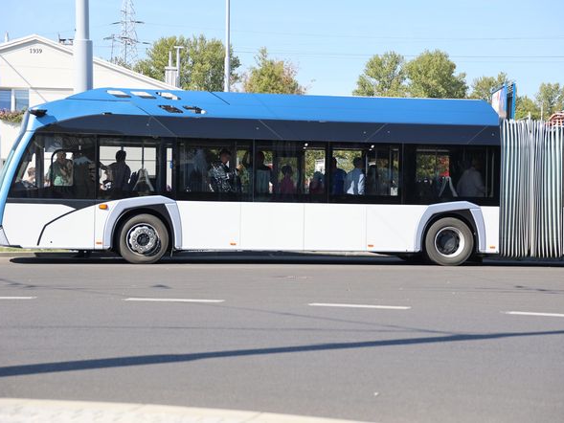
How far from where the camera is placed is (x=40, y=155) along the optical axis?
1618 centimetres

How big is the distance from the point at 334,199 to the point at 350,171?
647mm

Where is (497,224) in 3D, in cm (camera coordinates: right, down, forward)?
(425, 25, 1715)

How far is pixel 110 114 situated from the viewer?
16382mm

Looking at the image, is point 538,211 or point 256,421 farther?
point 538,211

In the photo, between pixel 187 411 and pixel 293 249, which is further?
pixel 293 249

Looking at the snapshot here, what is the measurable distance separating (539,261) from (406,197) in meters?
4.41

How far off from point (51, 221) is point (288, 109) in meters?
4.98

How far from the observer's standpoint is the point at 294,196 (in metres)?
16.8

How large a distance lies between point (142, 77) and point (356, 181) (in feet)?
101

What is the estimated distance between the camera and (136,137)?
16508 millimetres

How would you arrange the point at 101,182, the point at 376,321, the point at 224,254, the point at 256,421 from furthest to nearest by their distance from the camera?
the point at 224,254, the point at 101,182, the point at 376,321, the point at 256,421

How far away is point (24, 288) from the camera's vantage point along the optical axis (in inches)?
475

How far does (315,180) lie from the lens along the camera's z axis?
16.9 meters

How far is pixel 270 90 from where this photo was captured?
176 feet

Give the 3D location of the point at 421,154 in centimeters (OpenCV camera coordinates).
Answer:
(277, -113, 1721)

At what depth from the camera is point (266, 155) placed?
16.9 m

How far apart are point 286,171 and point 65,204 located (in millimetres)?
4215

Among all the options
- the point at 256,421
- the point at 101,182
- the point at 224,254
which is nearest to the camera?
the point at 256,421

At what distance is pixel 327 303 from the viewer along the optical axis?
10892mm

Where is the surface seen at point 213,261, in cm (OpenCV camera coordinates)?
(-141, 103, 1775)

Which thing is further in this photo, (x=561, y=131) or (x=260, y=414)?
(x=561, y=131)

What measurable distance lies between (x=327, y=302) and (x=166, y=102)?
710 centimetres
